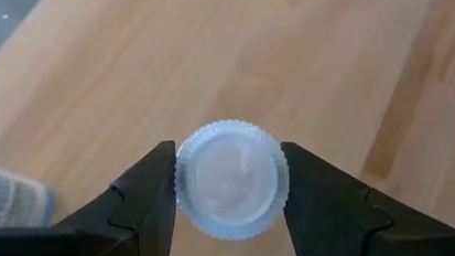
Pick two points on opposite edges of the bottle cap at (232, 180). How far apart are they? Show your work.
True size ≈ 3.1 cm
Edges: (232, 120), (232, 240)
Size in pixels = 240 - 120 = 120 px
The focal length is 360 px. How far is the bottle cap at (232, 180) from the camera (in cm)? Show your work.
Depth = focal length × true size / size in pixels = 360 × 3.1 / 120 = 9.3 cm
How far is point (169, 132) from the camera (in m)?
0.180
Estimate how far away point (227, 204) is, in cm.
9.1
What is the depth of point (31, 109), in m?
0.184
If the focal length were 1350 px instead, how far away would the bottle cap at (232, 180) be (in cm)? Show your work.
Depth = focal length × true size / size in pixels = 1350 × 3.1 / 120 = 34.9 cm
